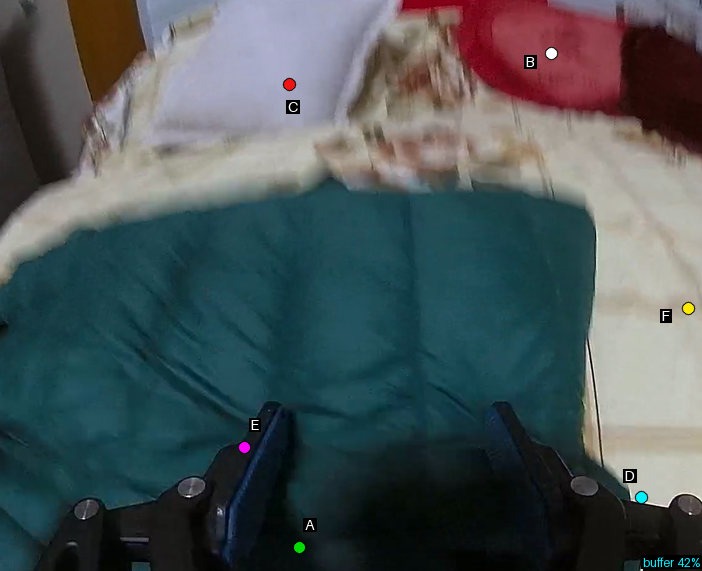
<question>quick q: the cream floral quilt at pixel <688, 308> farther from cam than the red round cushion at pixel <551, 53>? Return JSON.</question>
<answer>{"result": false}</answer>
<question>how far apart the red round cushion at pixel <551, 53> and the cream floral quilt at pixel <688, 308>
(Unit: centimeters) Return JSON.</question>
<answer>{"result_cm": 70.7}</answer>
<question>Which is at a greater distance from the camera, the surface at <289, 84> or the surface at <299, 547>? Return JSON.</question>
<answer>{"result": "surface at <289, 84>"}</answer>
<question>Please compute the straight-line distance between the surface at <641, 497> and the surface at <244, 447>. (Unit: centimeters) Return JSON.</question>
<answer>{"result_cm": 16.0}</answer>
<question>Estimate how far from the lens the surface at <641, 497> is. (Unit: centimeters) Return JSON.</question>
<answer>{"result_cm": 11.0}</answer>
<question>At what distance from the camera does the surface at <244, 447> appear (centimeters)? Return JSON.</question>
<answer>{"result_cm": 9.1}</answer>
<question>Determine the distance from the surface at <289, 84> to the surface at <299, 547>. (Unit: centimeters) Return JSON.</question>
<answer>{"result_cm": 62.6}</answer>
